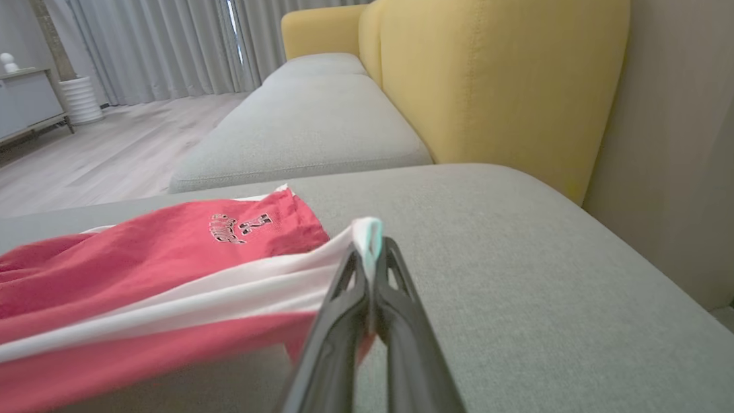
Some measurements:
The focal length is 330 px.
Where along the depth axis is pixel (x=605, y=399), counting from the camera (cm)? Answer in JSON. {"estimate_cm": 19.5}
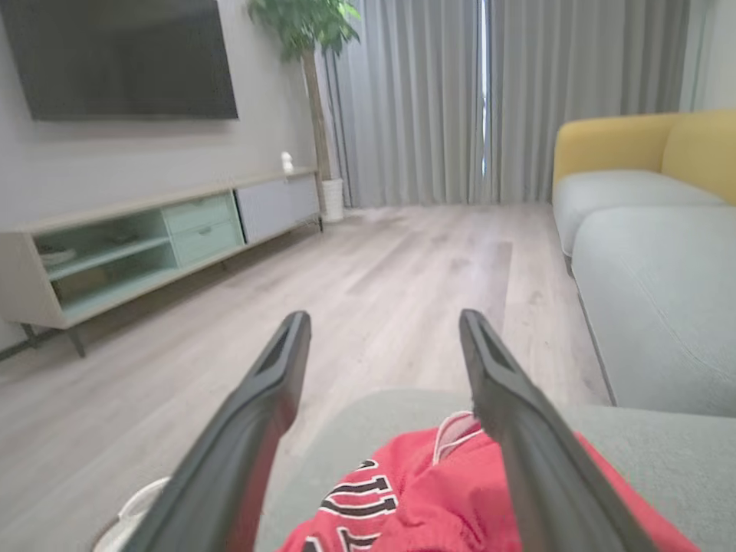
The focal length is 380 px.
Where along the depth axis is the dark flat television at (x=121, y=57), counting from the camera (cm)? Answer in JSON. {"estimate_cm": 179.3}
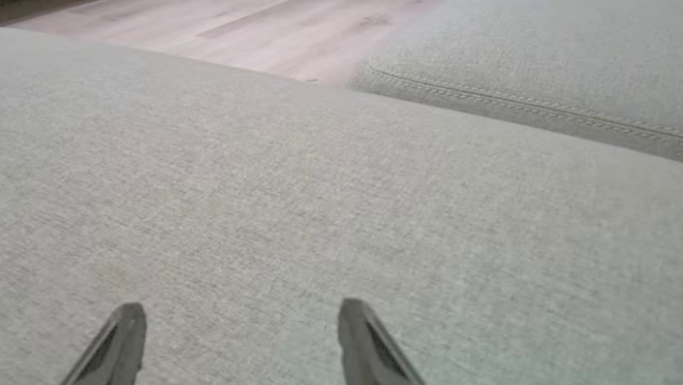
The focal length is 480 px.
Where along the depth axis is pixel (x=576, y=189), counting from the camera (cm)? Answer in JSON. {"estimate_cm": 22.9}
